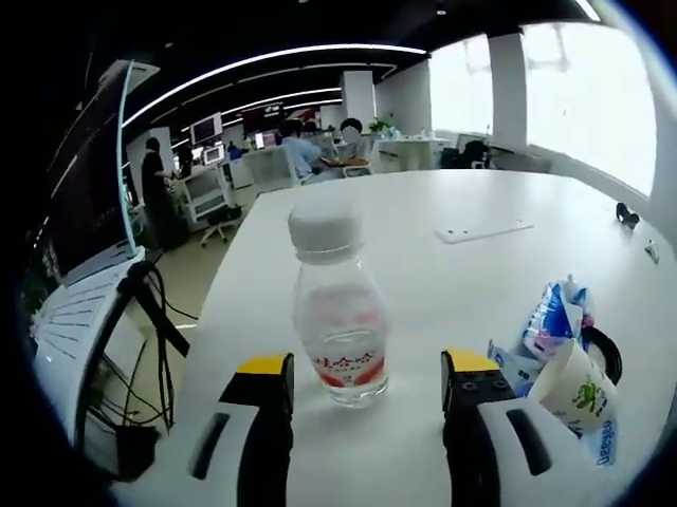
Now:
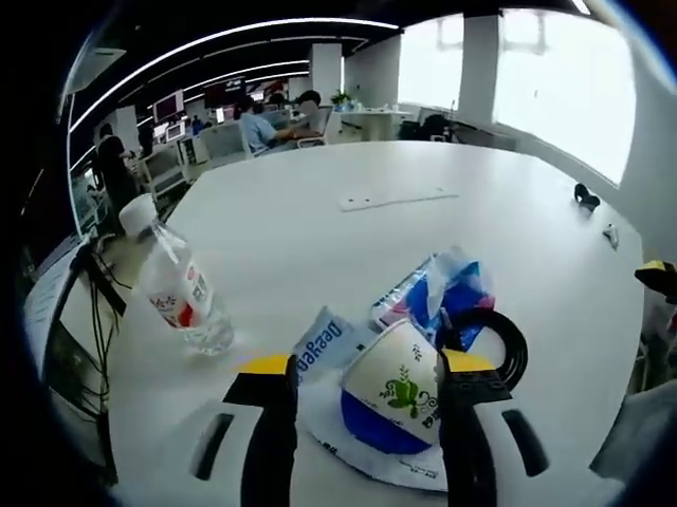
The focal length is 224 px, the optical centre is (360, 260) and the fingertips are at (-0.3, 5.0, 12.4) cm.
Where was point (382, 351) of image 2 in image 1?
[573, 370]
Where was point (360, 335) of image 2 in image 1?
[517, 362]
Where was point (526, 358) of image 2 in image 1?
[621, 365]
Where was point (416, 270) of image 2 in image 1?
[542, 300]
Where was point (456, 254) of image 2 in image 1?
[571, 282]
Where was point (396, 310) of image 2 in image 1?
[540, 336]
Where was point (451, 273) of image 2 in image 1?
[569, 299]
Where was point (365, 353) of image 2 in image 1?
[556, 374]
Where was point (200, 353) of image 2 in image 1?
[339, 405]
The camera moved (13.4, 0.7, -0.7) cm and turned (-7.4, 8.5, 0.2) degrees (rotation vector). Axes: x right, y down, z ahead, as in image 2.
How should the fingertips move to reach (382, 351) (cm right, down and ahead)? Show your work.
In image 1: (573, 370)
Lens distortion: too large to triangulate
Estimated depth ≈ 13.6 cm
Right of the camera ≈ 1.5 cm
Down from the camera ≈ 5.9 cm
From the fingertips = (right, down, depth) - fingertips = (1.5, 5.9, 13.6) - (-0.3, 5.0, 12.4) = (1.8, 0.9, 1.2) cm
Is that point where the fingertips would close? maybe
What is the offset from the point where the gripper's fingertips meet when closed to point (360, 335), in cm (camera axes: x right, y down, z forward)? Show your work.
In image 1: (517, 362)
Lens distortion: too large to triangulate
Estimated depth ≈ 21.4 cm
Right of the camera ≈ 0.0 cm
Down from the camera ≈ 7.4 cm
From the fingertips = (right, down, depth) - fingertips = (0.0, 7.4, 21.4) - (-0.3, 5.0, 12.4) = (0.3, 2.4, 9.0) cm
Is that point where the fingertips would close? no
